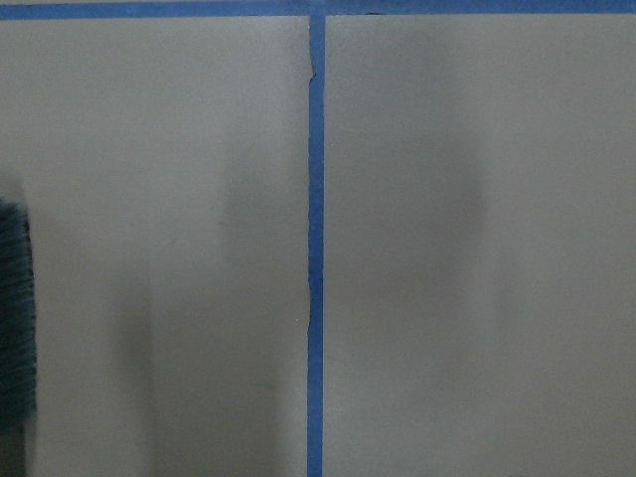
The surface at (x=229, y=194) appears at a camera distance of 11.7 inches.
From the lens, the surface at (x=373, y=301) is about 11.7 inches away.
The camera depth at the surface at (x=584, y=243) is 11.5 inches.
As the crow flies, the surface at (x=584, y=243) to the surface at (x=600, y=354) is 2.8 inches.
The distance from the camera to the surface at (x=600, y=354) is 11.6 inches.
Seen from the camera, the surface at (x=381, y=332) lies at a depth of 11.7 inches.
In the real scene, the surface at (x=511, y=398) and the surface at (x=381, y=332) are separated by 3.7 inches, point to point.
Relative to the camera, the surface at (x=511, y=398) sits at a depth of 11.7 inches.
